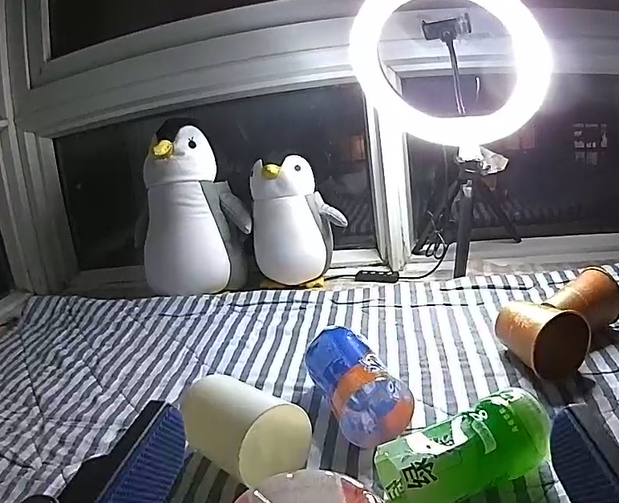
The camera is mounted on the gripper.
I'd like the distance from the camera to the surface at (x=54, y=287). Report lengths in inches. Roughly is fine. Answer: The camera is 38 in from the surface at (x=54, y=287).
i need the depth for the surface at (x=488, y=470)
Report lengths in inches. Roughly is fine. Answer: The depth is 12 in.
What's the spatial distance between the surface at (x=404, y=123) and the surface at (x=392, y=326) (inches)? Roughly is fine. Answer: Estimated: 11 in.
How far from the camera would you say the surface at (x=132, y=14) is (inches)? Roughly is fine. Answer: Roughly 31 in.
